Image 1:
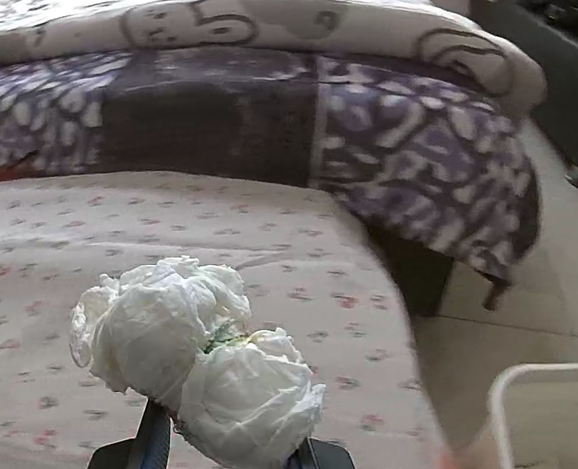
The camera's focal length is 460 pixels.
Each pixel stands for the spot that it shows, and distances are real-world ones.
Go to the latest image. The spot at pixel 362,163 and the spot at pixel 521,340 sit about 42.9 cm from each other.
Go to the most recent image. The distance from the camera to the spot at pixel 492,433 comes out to 27.5 cm.
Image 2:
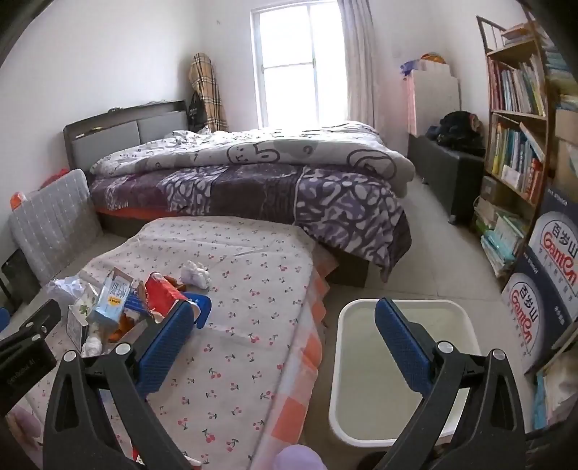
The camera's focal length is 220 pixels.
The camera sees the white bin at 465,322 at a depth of 25.1 cm.
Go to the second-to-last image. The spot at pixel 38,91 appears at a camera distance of 55.8 cm.
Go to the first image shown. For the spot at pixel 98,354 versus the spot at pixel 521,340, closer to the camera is the spot at pixel 98,354.
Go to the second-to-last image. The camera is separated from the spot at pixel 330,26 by 58.5 cm.
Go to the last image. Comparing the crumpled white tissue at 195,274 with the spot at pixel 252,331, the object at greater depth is the crumpled white tissue at 195,274.
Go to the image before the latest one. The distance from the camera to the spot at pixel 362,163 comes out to 51.5 cm.
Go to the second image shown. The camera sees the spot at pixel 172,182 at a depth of 73.5 cm.
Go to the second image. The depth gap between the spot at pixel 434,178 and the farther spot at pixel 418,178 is 44.0 cm.
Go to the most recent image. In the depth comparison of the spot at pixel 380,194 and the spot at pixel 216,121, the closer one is the spot at pixel 380,194.
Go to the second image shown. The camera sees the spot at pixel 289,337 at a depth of 27.7 cm.
